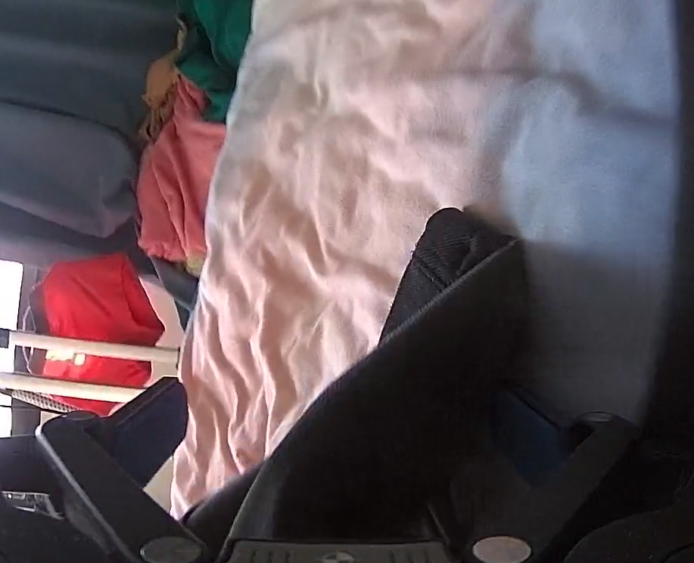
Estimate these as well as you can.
Comparing how far the spot at (54, 103) and the spot at (116, 485) are from the camera, the farther is the spot at (54, 103).
The depth of the spot at (58, 366) is one hundred fourteen centimetres.
Looking at the spot at (144, 31) and the spot at (176, 239), what sits nearer the lens is the spot at (176, 239).
In camera coordinates, the spot at (135, 262) has a depth of one hundred thirty-two centimetres.
In this image, the depth of the spot at (35, 78) is roughly one hundred thirty-one centimetres.
